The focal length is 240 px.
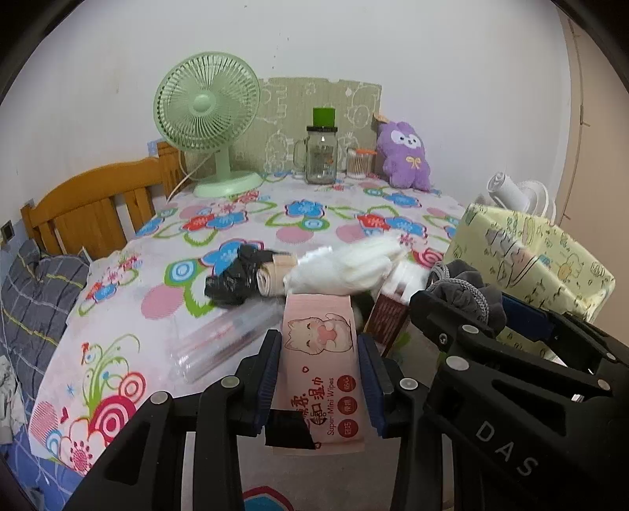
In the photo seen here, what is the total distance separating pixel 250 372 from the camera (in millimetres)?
84

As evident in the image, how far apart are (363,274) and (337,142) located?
471mm

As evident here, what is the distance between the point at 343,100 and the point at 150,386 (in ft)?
2.38

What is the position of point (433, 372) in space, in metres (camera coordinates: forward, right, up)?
(0.169, 0.094, -0.079)

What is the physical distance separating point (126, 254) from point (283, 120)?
512mm

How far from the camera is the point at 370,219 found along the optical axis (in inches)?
15.43

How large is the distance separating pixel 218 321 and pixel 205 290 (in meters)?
0.04

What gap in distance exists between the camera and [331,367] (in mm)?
108

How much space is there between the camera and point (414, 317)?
116 millimetres

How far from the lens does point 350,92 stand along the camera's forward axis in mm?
526

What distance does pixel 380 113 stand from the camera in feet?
1.86

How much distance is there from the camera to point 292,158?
629mm

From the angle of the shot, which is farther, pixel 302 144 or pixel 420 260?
pixel 302 144

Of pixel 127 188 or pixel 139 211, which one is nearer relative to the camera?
pixel 127 188

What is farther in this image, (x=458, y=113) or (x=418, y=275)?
(x=458, y=113)

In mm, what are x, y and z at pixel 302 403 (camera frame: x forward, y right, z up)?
(95, -6, -57)

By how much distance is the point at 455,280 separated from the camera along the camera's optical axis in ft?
0.36

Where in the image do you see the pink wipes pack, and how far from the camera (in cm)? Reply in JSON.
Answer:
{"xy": [320, 354], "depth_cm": 11.4}
